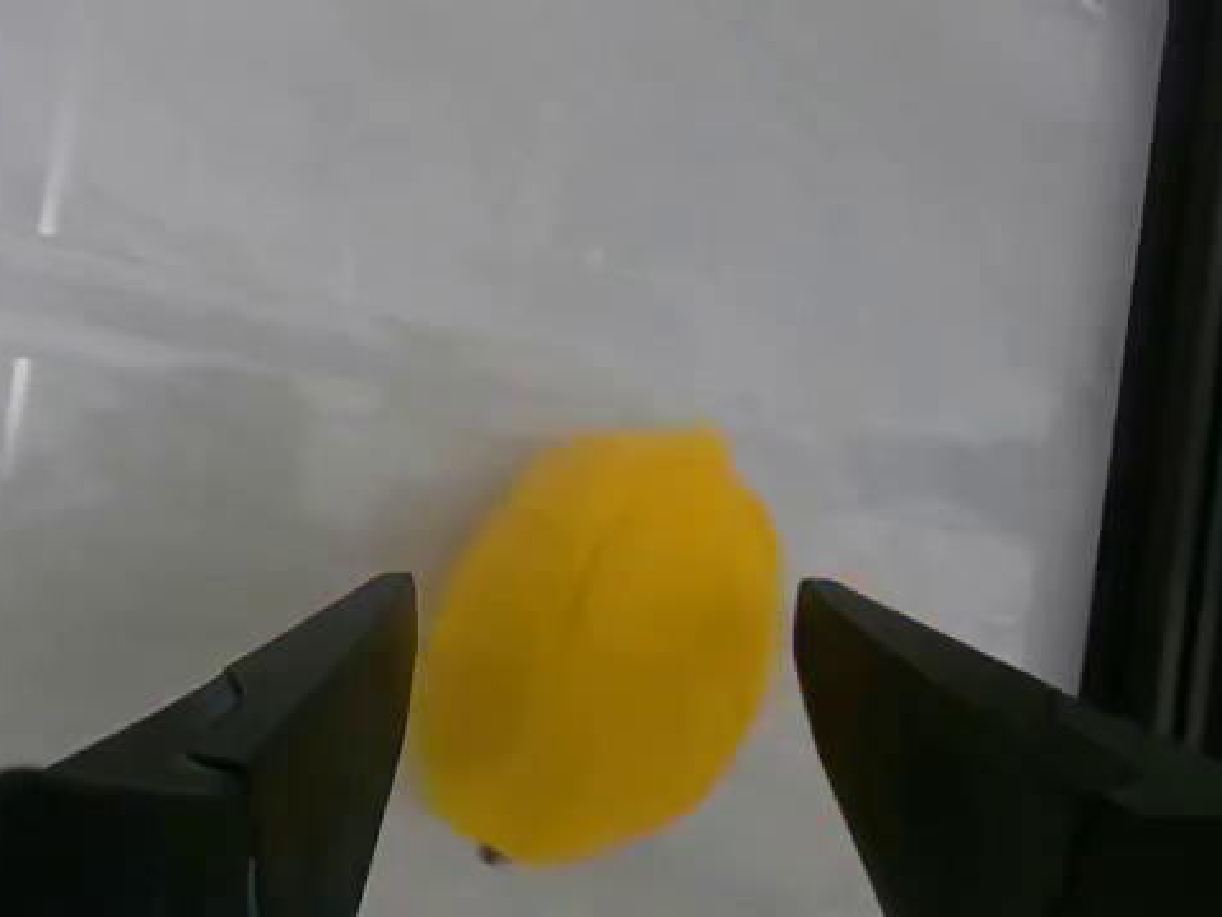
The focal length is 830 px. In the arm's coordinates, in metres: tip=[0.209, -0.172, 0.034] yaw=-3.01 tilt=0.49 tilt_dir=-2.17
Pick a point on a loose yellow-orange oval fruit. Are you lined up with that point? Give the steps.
Loose yellow-orange oval fruit: at (607, 648)
Spot straight below the gripper: (592, 594)
Error right in the image ≈ 0.002 m
Error up in the image ≈ -0.007 m
Image right, in the arm's axes = (cos(yaw), sin(yaw)) = (cos(-3.01), sin(-3.01)) = (-0.991, -0.131)
Image up, in the arm's axes = (-sin(yaw), cos(yaw)) = (0.131, -0.991)
Move = error right × image right + error up × image up = 0.002 × (-0.991, -0.131) + (-0.007) × (0.131, -0.991) = (-0.003, 0.007) m
Target = tip + move = (0.209, -0.172) + (-0.003, 0.007) = (0.206, -0.165) m
Length of the move = √((-0.003)² + 0.007²) = 0.008 m
Lined up (within 0.02 m)? 0.008 < 0.02, so yes
